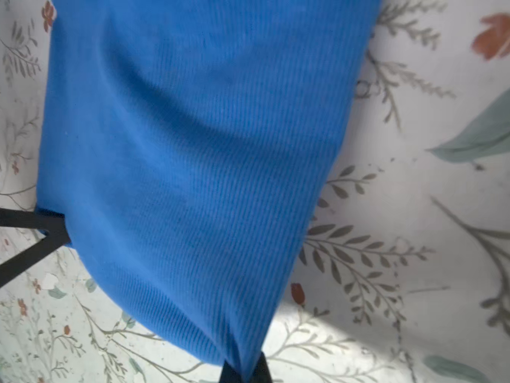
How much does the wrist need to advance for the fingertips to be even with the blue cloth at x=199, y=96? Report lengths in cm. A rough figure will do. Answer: 5 centimeters
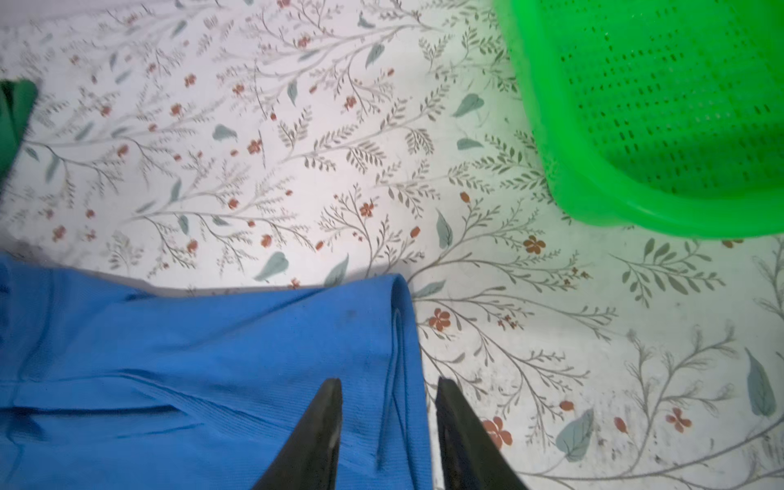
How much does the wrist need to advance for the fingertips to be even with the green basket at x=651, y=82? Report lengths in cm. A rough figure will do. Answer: 19 centimeters
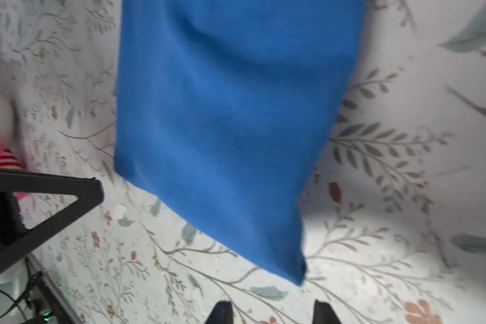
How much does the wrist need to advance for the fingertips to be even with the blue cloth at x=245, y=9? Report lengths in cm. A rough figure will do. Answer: 8 centimeters
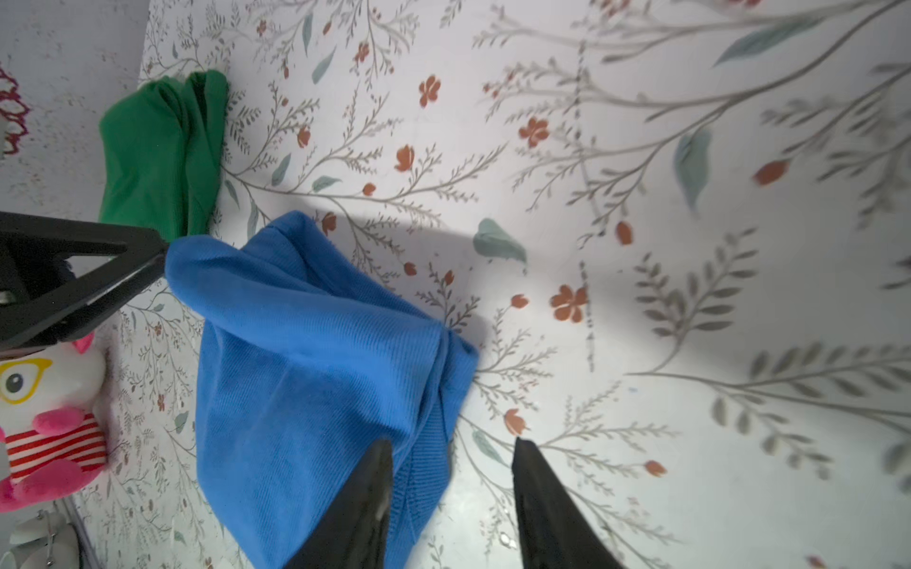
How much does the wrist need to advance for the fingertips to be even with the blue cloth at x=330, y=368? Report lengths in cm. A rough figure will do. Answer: 7 centimeters
